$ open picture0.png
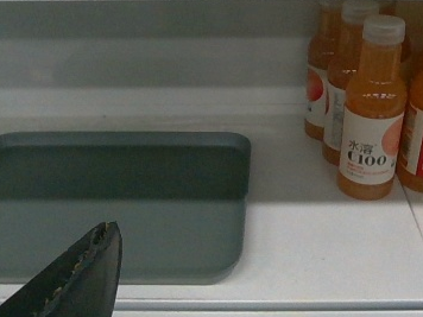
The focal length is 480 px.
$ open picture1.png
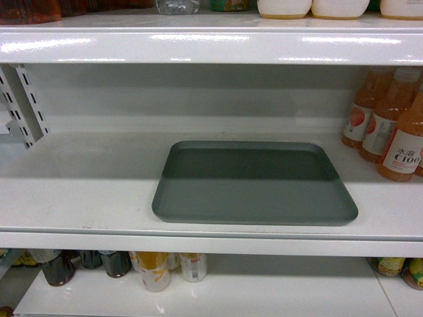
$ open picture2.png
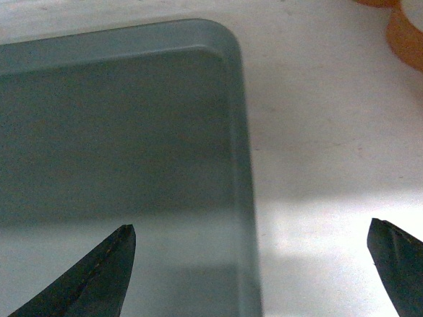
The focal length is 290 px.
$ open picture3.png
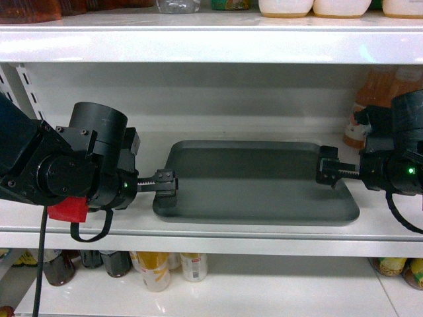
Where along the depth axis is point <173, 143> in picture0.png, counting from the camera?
63.2 cm.
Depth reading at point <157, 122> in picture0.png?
69.8 cm.
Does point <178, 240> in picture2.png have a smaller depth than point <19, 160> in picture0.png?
Yes.
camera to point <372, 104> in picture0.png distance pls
46.4 cm.
